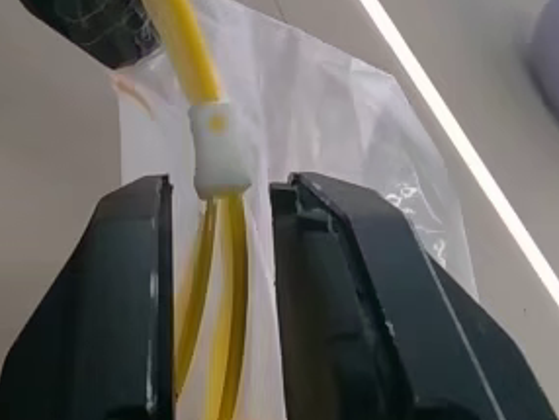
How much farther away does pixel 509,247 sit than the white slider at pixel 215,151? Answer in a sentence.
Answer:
Pixel 509,247 is more remote from the camera than the white slider at pixel 215,151 by 29.4 cm.
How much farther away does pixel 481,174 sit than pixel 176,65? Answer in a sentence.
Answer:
Pixel 481,174 is more remote from the camera than pixel 176,65 by 30.8 cm.
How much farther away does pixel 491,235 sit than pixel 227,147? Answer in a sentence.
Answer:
Pixel 491,235 is more remote from the camera than pixel 227,147 by 28.7 cm.
